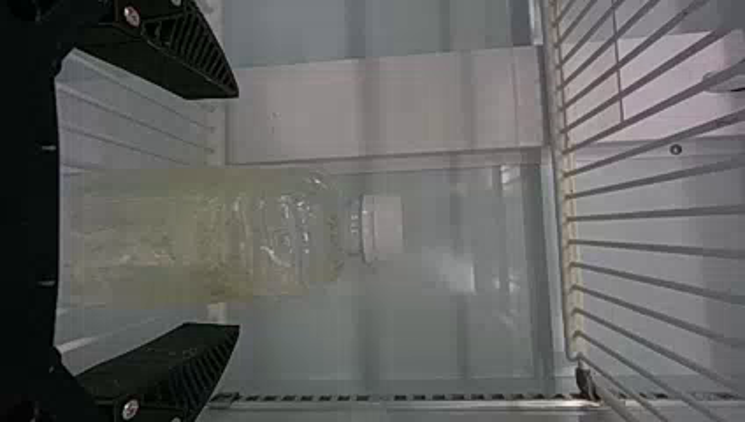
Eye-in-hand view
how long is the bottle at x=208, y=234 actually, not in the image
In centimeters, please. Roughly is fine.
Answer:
14 cm
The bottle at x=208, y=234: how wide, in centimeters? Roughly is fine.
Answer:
6 cm
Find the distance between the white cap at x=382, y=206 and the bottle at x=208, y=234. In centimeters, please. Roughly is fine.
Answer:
7 cm
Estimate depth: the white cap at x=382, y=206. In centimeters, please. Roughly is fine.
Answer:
16 cm
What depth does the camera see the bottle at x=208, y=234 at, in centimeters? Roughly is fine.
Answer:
15 cm
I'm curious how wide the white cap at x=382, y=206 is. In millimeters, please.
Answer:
16 mm
